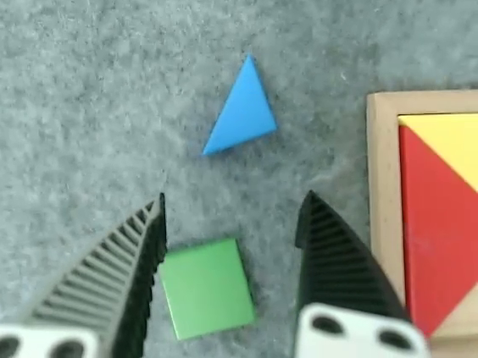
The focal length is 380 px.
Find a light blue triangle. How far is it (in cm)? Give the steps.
Pixel: (242, 109)
Edge pixels: (224, 104), (275, 127)
Apparent size = √((275 − 224)² + (127 − 104)²) = 56 px
Actual size ≈ 2.4 cm
Distance = focal length × actual size / apparent size = 380 × 2.4 / 56 = 16.3 cm
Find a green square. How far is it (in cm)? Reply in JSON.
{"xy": [205, 288], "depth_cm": 16.3}
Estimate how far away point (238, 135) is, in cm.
16.1
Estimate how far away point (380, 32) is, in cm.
17.1
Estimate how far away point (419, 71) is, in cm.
17.1
